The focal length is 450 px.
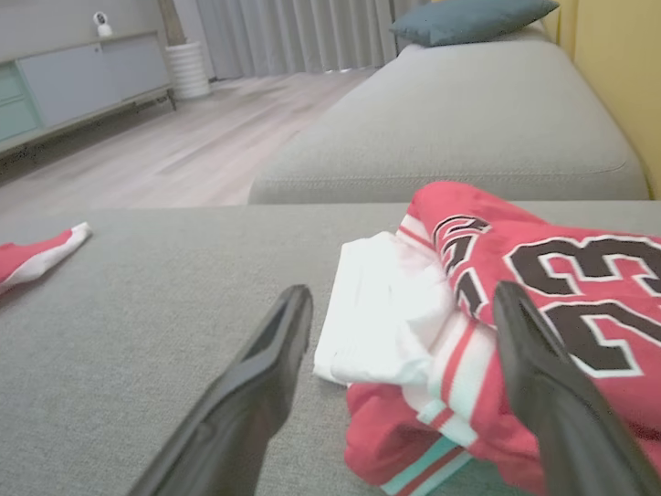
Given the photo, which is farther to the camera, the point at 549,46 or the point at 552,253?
the point at 549,46

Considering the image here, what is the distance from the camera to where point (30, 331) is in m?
0.33

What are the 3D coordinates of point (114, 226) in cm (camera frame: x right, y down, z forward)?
(-21.5, -2.2, 48.7)

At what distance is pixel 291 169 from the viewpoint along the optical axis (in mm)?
664

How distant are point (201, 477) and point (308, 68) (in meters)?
4.08

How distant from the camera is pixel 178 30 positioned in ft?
10.94

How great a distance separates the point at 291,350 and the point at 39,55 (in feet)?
8.98

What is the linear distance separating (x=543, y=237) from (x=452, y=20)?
4.957ft

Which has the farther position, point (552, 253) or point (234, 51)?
point (234, 51)

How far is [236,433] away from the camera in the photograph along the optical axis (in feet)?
0.24

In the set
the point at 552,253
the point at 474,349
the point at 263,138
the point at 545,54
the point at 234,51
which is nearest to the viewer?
the point at 474,349

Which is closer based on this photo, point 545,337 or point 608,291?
point 545,337

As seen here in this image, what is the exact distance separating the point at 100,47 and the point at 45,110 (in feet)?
1.68

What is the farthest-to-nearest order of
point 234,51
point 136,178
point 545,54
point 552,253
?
1. point 234,51
2. point 136,178
3. point 545,54
4. point 552,253

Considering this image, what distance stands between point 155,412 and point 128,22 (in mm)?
3596

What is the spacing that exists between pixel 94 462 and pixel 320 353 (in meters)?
0.11

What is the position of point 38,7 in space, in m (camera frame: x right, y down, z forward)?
(-1.573, -1.305, 2.665)

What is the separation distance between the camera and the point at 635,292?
0.543 feet

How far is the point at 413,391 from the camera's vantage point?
156 mm

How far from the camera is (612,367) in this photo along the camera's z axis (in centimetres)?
13.2

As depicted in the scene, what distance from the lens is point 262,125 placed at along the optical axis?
2.43 metres

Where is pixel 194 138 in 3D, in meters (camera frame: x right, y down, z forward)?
(-0.672, -0.547, 2.387)

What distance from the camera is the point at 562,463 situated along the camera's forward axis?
0.07 meters
